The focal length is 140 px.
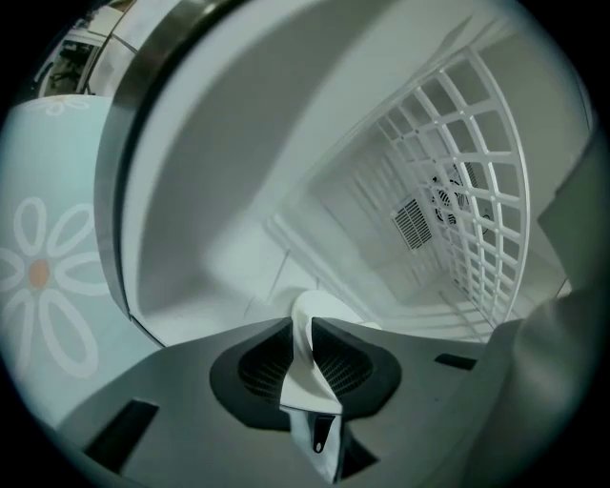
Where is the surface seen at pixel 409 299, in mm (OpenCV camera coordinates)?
(227, 122, 261)

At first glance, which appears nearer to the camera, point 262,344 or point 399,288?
point 262,344

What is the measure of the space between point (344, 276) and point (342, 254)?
1.75 inches

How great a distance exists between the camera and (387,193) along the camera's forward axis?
0.192m

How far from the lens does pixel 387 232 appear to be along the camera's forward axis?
215mm

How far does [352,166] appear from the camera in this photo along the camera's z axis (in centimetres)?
18.2

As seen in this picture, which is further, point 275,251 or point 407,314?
point 407,314

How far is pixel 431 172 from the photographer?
0.169 meters

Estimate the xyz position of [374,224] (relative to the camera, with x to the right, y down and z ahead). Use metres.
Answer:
(0.109, -0.031, 0.212)

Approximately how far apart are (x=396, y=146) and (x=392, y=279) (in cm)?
22.9

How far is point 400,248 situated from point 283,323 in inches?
9.01

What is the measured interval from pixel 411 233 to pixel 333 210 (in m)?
0.143

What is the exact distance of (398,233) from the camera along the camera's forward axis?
8.41 inches

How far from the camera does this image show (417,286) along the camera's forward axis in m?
0.249

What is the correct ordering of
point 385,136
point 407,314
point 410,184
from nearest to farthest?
point 385,136, point 410,184, point 407,314

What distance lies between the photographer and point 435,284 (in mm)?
239

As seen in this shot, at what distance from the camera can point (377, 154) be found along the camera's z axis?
0.562 feet
